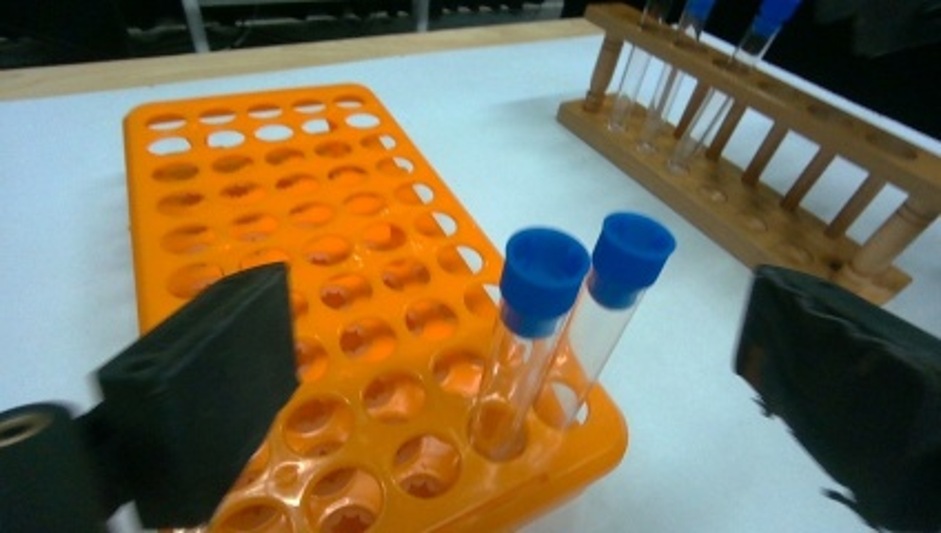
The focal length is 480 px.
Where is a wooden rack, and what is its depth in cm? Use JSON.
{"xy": [753, 218], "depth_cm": 29.6}
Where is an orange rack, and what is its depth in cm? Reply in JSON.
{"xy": [282, 174], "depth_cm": 21.2}
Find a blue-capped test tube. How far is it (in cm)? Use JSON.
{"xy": [547, 263], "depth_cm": 9.3}
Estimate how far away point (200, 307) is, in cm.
7.1
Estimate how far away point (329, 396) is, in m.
0.140
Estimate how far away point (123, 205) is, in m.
0.254
